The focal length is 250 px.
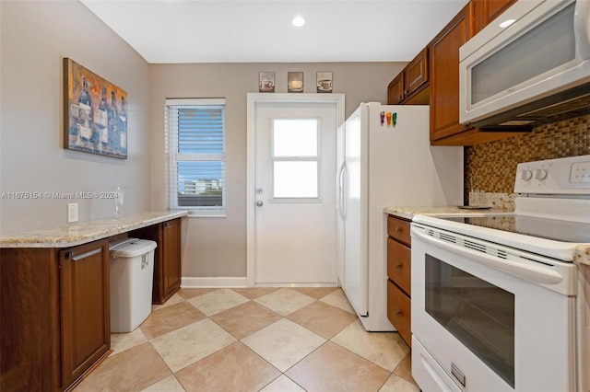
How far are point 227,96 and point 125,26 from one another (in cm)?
94

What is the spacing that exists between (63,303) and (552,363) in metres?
1.87

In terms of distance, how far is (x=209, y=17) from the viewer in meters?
1.91

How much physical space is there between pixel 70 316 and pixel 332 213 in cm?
211

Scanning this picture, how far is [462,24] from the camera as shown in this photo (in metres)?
1.38

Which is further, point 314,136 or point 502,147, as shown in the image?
point 314,136

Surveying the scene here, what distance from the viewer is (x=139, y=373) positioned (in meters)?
1.39

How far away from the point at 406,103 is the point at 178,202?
8.14ft

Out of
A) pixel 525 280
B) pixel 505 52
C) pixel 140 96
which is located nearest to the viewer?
pixel 525 280

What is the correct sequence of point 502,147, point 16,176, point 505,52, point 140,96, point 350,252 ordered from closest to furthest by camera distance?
point 505,52 < point 16,176 < point 502,147 < point 350,252 < point 140,96

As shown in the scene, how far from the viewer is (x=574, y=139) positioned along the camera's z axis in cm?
116

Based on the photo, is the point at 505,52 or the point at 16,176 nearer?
the point at 505,52

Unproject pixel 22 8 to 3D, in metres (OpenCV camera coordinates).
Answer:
(-1.50, -1.03, 1.35)

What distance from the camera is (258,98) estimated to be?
2.54 m

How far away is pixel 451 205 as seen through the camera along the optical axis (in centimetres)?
175

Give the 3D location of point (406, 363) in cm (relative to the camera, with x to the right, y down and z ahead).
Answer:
(66, 100, 147)

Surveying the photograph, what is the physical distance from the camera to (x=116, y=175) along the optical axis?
2102 mm

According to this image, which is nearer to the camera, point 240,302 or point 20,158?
point 20,158

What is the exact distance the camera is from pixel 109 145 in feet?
6.45

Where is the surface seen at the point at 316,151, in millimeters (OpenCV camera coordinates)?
(232, -479, 2633)

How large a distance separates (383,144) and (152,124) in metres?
2.34

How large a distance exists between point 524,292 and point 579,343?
14cm

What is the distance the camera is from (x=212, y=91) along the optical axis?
2580 millimetres
